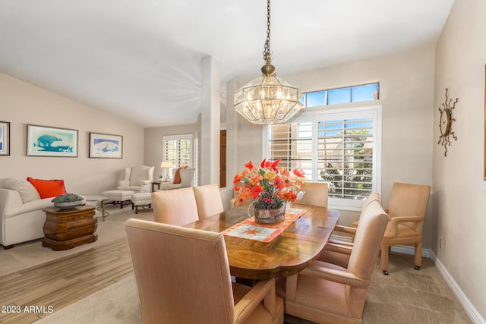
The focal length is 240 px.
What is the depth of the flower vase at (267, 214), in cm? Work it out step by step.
Edges: (253, 213), (285, 212)
Real size ≈ 26.2 cm
Size in the image = √((285 − 253)² + (213 − 212)²) = 32 px
Depth = focal length × real size / size in the image = 240 × 26.2 / 32 = 196.5 cm
